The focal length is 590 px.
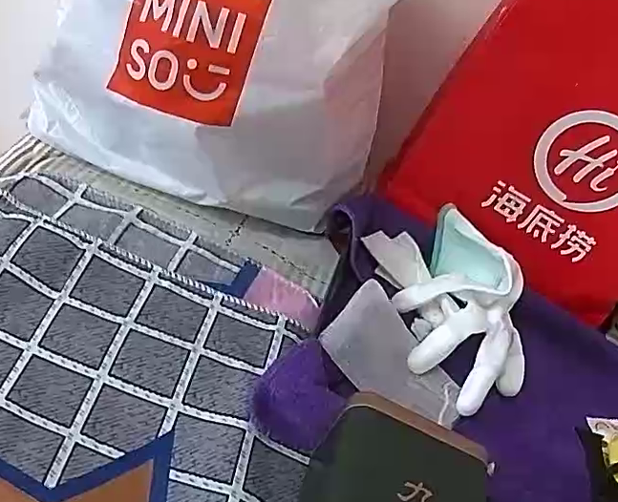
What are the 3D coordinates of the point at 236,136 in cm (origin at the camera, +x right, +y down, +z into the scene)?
(-4.5, -7.1, 35.5)

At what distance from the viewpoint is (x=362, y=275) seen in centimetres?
40.8

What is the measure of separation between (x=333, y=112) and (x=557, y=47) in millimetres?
157

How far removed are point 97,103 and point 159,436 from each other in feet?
0.732

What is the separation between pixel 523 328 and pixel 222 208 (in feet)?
0.854

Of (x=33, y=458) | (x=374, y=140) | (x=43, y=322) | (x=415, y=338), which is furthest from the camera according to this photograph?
(x=374, y=140)

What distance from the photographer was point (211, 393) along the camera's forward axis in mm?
306

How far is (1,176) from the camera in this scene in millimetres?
369

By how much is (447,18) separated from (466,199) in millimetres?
162

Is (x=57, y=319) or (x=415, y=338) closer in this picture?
(x=57, y=319)

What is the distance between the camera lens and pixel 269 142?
361mm

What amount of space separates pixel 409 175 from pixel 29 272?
10.93 inches

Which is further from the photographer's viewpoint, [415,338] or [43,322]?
[415,338]

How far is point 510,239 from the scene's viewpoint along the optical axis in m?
0.446

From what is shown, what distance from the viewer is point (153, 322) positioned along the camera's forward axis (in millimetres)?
328

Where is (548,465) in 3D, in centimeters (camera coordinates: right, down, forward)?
(16.6, 14.4, 36.1)

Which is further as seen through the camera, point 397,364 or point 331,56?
point 397,364

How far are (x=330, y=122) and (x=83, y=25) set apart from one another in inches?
6.86

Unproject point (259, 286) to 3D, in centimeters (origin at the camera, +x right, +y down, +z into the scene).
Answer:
(-3.2, 2.3, 38.4)

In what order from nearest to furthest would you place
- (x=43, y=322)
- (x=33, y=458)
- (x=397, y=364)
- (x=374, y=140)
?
(x=33, y=458), (x=43, y=322), (x=397, y=364), (x=374, y=140)

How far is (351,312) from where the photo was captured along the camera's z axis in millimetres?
341

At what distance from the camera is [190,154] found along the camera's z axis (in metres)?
0.367

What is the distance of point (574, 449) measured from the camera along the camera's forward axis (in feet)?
1.266
